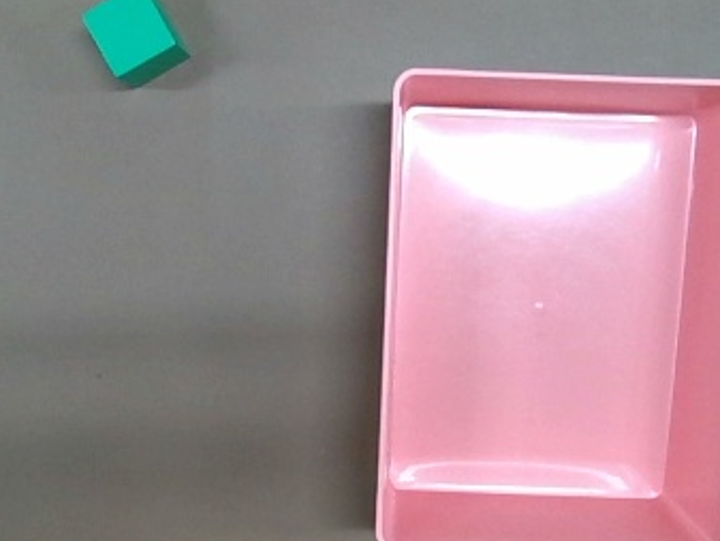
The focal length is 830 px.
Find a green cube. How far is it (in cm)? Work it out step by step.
Position in the image: (129, 26)
Endpoints: (103, 54), (168, 17)
Span in the image = √((168 − 103)² + (54 − 17)²) = 75 px
Actual span ≈ 5.2 cm
Depth = focal length × actual span / span in the image = 830 × 5.2 / 75 = 57.5 cm
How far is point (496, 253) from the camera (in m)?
0.631
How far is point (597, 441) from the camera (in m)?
0.653
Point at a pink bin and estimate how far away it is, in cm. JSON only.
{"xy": [575, 214], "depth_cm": 62.4}
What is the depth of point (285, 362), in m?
0.649
